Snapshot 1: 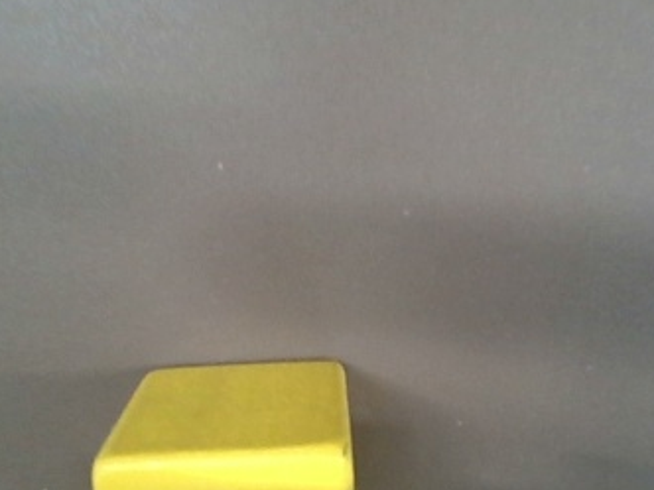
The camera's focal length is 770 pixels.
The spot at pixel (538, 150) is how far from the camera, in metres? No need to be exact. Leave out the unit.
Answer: 0.18
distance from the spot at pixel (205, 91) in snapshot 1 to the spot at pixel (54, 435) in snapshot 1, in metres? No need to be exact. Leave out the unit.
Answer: 0.10
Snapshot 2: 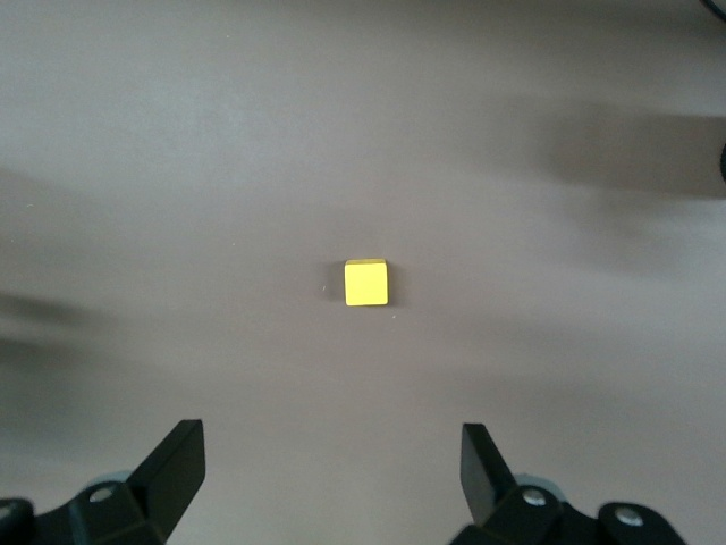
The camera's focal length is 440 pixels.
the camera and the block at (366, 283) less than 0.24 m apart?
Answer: no
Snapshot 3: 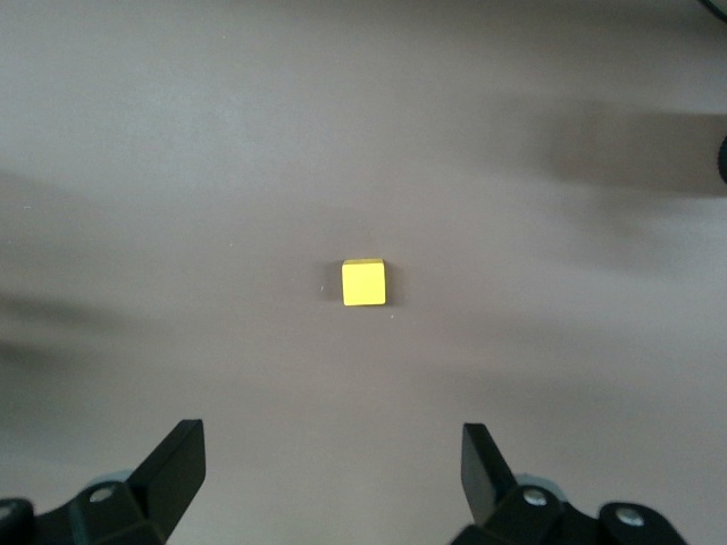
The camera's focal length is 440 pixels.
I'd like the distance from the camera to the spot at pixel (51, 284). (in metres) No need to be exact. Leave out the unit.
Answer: 0.59
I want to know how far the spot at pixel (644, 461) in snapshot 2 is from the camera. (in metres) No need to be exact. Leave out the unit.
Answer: 0.59
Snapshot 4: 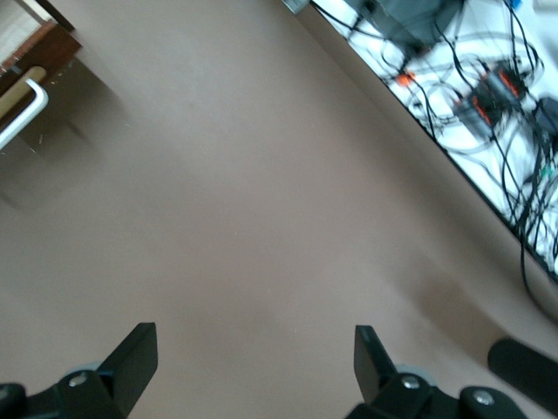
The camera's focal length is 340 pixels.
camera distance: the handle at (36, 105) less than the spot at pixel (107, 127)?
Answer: yes
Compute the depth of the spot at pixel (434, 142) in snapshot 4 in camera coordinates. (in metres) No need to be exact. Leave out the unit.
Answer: 0.69
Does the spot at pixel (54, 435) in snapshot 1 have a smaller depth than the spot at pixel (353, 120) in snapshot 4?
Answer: yes
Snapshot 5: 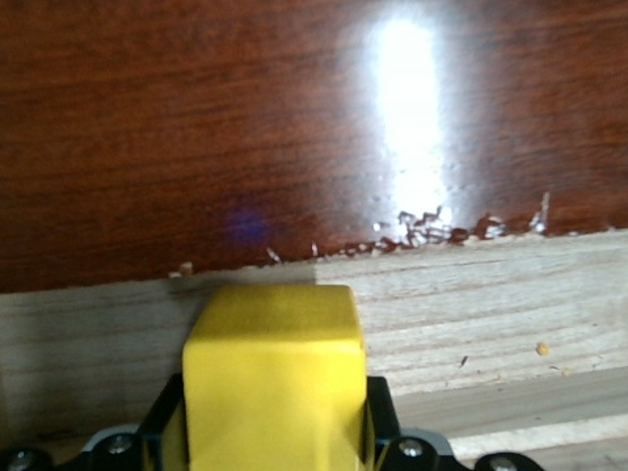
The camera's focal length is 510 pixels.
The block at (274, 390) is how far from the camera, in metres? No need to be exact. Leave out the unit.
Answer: 0.14
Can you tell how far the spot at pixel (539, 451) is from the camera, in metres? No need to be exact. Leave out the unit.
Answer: 0.18
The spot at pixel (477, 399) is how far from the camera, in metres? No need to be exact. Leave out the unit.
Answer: 0.21
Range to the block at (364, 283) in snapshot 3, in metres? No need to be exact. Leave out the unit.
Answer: 0.52
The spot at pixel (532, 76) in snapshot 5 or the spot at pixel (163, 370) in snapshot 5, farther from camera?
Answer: spot at pixel (163, 370) in snapshot 5
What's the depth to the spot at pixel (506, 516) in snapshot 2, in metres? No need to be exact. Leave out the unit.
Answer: 0.10
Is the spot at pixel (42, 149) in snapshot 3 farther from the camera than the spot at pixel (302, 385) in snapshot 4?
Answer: no
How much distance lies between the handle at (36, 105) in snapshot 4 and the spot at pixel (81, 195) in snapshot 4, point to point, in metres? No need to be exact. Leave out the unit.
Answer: 0.20
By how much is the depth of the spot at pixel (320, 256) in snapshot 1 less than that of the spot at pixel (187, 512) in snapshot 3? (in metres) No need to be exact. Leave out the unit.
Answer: 0.45
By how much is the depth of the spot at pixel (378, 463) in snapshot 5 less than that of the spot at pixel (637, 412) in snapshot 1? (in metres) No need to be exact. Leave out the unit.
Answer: 0.08
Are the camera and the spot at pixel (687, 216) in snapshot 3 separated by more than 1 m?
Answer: no
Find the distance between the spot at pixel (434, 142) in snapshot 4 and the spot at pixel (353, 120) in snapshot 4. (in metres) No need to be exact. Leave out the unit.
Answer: 0.17
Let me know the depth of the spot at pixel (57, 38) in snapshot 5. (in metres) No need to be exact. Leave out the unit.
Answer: 0.12
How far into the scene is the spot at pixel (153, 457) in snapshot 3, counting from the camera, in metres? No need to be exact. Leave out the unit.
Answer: 0.12
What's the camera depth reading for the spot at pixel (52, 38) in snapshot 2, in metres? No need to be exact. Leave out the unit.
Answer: 0.55
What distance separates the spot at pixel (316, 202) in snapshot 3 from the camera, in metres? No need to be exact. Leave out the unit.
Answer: 0.56
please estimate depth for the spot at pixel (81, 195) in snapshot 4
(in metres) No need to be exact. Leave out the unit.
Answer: 0.61
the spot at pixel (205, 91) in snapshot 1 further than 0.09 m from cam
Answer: yes
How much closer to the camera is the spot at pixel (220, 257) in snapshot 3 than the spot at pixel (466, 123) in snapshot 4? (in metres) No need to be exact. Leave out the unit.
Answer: 0.10
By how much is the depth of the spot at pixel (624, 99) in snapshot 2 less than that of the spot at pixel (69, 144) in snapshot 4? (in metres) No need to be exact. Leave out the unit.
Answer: 0.08
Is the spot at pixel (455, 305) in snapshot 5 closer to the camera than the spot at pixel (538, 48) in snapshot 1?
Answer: no
